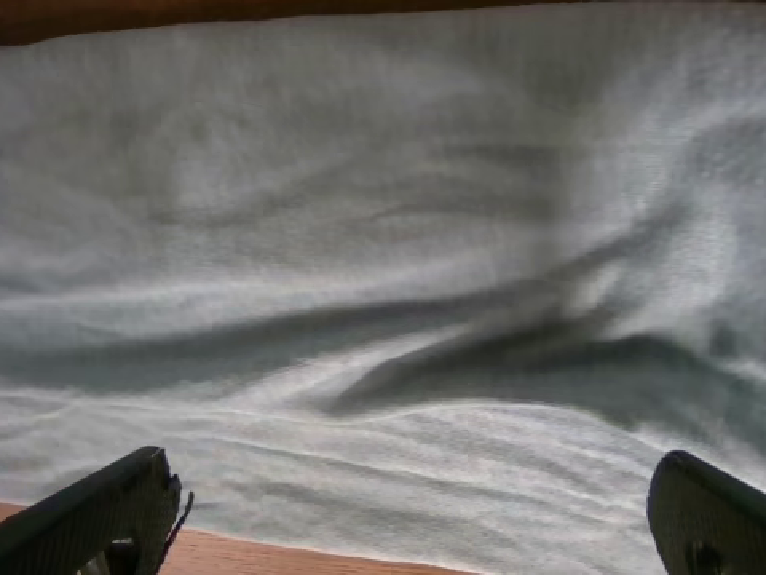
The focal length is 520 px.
the move, not forward, that aims the claw at the fabric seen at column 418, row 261?
right: 0.2 cm, up: 2.0 cm
Work out how far the fabric is from the camera's viewpoint.
A. 13.8 cm B. 6.5 cm
A.
